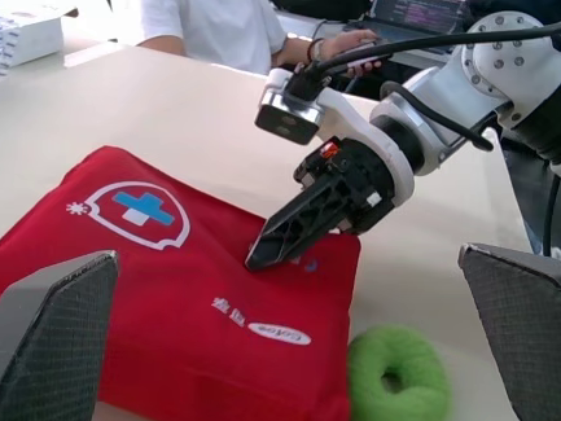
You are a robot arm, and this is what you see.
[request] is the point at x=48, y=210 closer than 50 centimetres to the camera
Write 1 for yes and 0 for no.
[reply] 1
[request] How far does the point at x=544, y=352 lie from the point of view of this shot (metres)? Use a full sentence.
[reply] Relative to the camera, the point at x=544, y=352 sits at a depth of 0.079 metres.
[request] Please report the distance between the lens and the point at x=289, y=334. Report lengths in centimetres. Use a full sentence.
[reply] In camera coordinates, the point at x=289, y=334 has a depth of 23.4 centimetres.
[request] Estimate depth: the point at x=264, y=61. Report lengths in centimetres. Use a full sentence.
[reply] Along the camera's viewing axis, the point at x=264, y=61 is 120.5 centimetres out.
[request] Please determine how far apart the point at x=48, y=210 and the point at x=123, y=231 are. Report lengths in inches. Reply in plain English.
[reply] Straight-line distance, the point at x=48, y=210 to the point at x=123, y=231: 1.6 inches.
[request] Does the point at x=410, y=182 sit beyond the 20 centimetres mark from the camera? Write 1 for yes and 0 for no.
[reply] 1
